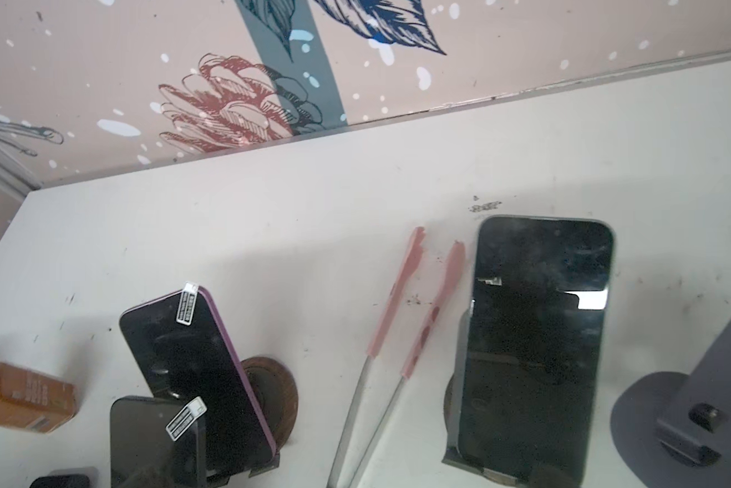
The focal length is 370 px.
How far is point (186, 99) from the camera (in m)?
0.54
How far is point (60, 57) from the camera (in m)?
0.51
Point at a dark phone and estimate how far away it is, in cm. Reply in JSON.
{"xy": [533, 347], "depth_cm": 21.6}
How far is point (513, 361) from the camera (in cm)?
22.1
